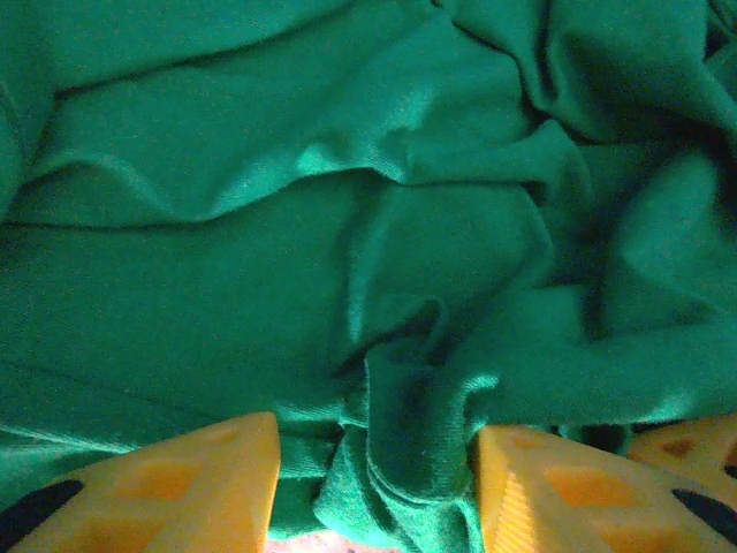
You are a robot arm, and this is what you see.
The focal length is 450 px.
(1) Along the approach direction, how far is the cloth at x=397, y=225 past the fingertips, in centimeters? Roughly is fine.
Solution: The cloth at x=397, y=225 lies ahead of the gripper tips, along the gripper axis, by 6 cm.
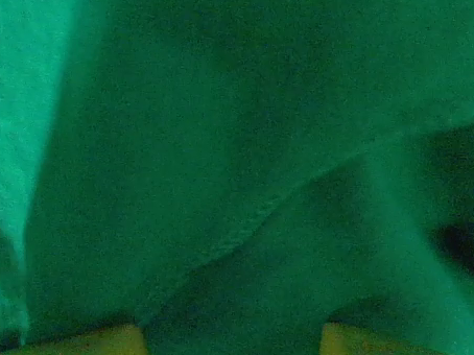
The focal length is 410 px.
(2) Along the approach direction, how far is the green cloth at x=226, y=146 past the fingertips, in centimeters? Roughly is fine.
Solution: The green cloth at x=226, y=146 lies ahead of the gripper tips, along the gripper axis, by 1 cm.
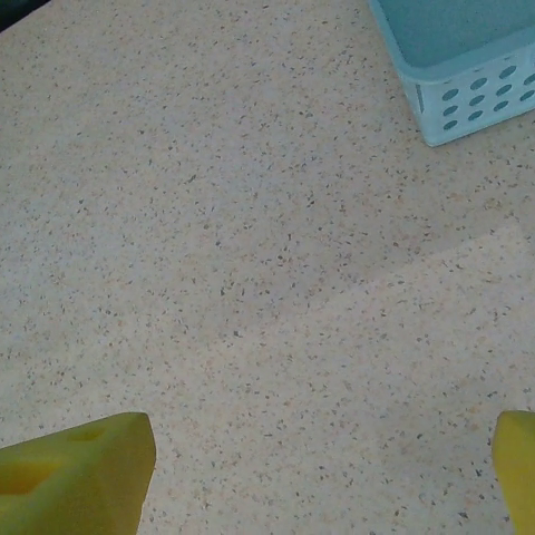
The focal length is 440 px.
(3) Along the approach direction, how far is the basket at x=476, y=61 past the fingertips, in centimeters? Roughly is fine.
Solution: The basket at x=476, y=61 lies ahead of the gripper tips, along the gripper axis, by 15 cm.
